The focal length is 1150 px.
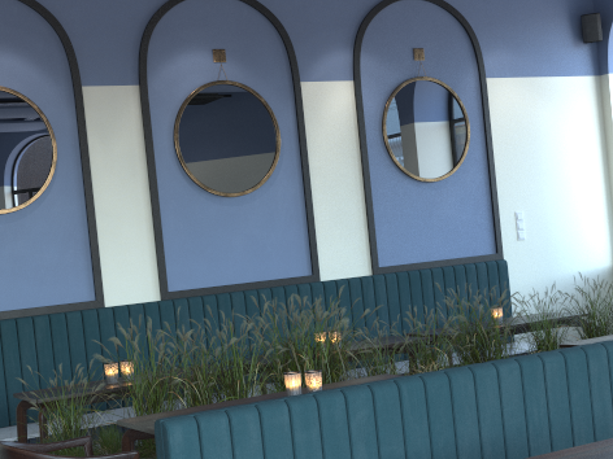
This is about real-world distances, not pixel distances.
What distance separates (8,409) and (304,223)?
8.52ft

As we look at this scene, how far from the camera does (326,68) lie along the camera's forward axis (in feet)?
29.3

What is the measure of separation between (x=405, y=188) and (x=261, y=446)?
5.65 m

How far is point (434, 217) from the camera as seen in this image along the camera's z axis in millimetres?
9348

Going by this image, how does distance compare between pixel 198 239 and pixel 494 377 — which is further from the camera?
pixel 198 239

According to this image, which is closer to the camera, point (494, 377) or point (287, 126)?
point (494, 377)

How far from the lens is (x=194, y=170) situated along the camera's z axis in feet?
27.3

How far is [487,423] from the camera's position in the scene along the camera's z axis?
165 inches

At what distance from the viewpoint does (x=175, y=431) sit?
3.61 metres

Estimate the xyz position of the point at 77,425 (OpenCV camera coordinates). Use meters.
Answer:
(-1.14, 0.98, 5.70)

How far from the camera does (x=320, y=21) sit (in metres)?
8.93

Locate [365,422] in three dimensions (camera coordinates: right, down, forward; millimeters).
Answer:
(204, 664, 3943)

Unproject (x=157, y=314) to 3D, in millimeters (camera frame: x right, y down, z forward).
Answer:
(-1040, 596, 8059)

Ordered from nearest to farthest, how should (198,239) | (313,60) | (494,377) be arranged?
(494,377) < (198,239) < (313,60)

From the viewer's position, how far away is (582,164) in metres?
10.1

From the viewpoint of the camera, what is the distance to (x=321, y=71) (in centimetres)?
890

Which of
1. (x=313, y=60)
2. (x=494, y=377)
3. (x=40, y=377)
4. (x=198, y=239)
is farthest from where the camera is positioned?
(x=313, y=60)

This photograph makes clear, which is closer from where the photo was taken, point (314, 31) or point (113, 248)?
point (113, 248)

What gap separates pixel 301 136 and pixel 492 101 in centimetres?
190

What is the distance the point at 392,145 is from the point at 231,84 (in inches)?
57.3

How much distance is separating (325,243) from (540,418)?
4613 millimetres

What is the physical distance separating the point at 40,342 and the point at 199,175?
167 cm

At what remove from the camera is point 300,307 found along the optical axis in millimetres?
8613
